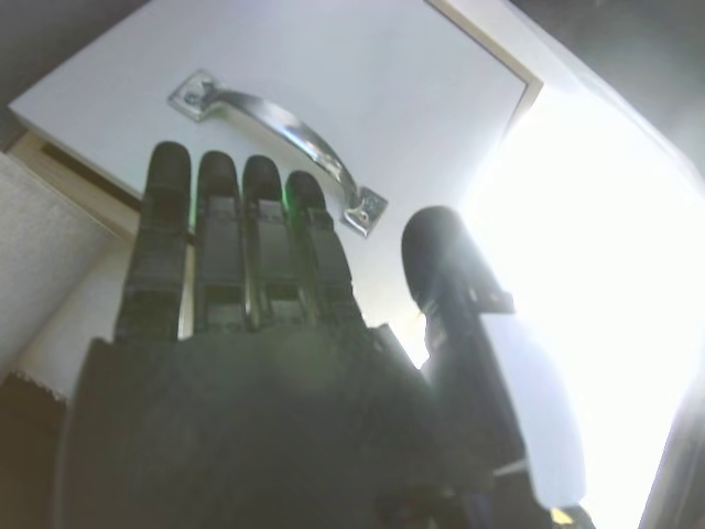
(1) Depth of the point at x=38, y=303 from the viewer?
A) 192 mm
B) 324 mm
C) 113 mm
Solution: B
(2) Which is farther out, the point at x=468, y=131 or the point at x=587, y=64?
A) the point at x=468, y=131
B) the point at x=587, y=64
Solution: B
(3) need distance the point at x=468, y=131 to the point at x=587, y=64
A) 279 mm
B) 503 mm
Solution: B
